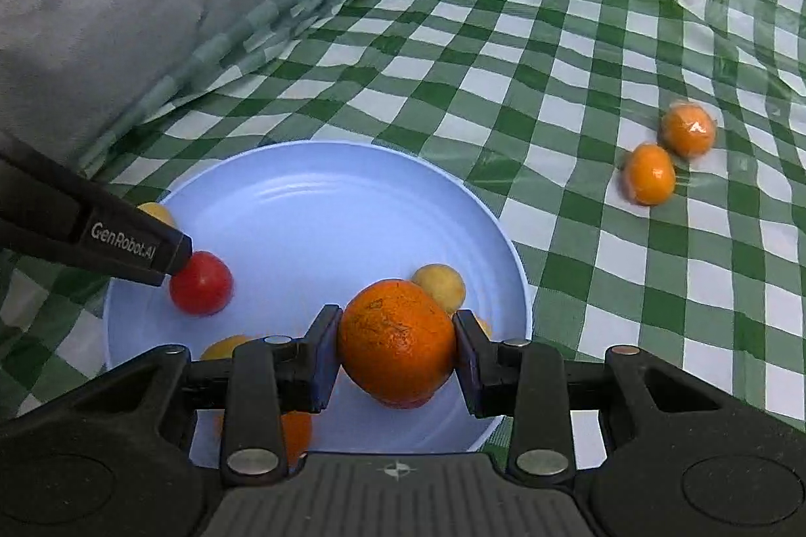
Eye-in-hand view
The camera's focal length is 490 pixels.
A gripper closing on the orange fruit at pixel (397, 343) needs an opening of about 3.3cm.
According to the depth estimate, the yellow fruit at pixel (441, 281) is 22.3cm from the camera.
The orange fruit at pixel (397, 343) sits 12.0cm from the camera.
